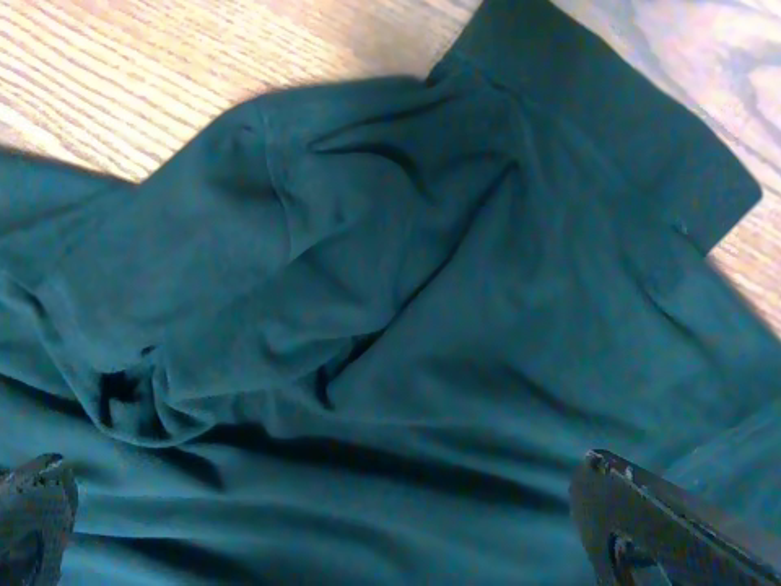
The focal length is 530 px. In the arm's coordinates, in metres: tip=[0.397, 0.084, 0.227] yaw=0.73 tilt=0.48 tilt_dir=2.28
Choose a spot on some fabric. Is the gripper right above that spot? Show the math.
Fabric: pixel (324, 336)
Where the gripper would land: (321, 355)
Gap right in the picture ≈ 0.002 m
Gap up in the picture ≈ 0.013 m
Picture right, in the arm's axes = (cos(yaw), sin(yaw)) = (cos(0.73), sin(0.73)) = (0.745, 0.667)
Picture up, in the arm's axes = (-sin(yaw), cos(yaw)) = (-0.667, 0.745)
Move = gap right × picture right + gap up × picture up = 0.002 × (0.745, 0.667) + 0.013 × (-0.667, 0.745) = (-0.007, 0.011) m
Target = tip + move = (0.397, 0.084) + (-0.007, 0.011) = (0.390, 0.095) m
Length of the move = √((-0.007)² + 0.011²) = 0.013 m
Lined up (within 0.02 m)? 0.013 < 0.02, so yes
